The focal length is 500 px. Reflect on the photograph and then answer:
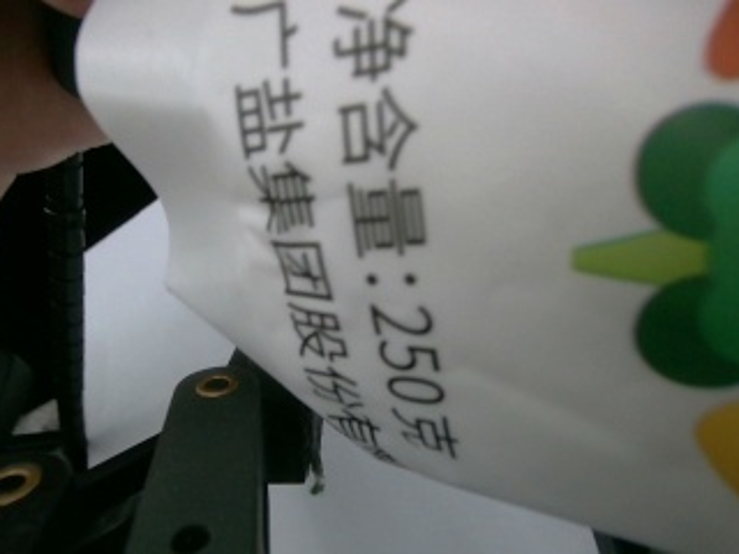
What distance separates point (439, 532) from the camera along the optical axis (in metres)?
0.15

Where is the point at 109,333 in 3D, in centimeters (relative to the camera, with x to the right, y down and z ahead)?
(-15.9, 3.5, 30.4)

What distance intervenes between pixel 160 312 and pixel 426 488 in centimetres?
19.9

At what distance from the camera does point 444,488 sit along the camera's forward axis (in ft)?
0.53

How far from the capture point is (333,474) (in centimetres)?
18.2

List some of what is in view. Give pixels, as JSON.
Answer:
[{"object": "printed bag", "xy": [523, 229]}]

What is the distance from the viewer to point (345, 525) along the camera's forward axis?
0.551 feet

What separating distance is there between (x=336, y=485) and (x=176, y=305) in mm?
163

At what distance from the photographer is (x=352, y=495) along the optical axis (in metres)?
0.17

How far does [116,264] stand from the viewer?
0.36 metres

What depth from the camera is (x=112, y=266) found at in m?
0.36

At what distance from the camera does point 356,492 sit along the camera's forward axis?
17.4cm

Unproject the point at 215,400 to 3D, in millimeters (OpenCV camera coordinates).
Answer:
(-26, 21, 84)
